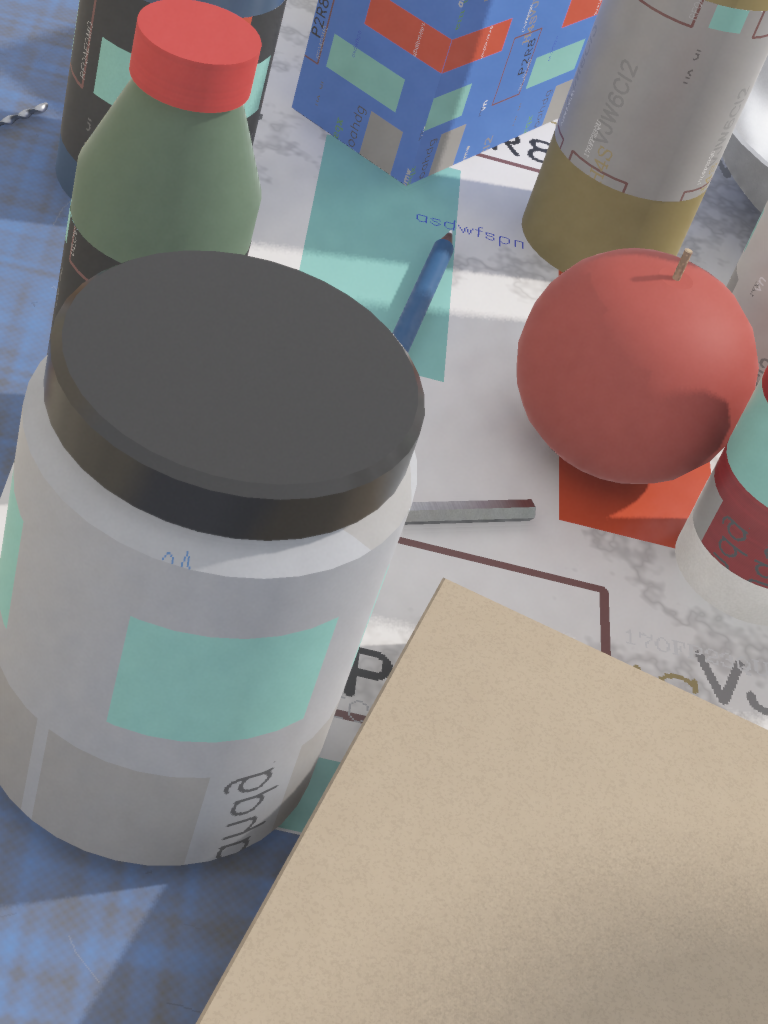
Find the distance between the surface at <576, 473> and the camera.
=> 539 mm
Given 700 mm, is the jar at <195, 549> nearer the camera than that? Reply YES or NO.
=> YES
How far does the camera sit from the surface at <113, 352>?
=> 330 mm
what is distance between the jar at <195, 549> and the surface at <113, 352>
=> 43 mm
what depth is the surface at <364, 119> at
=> 638 mm
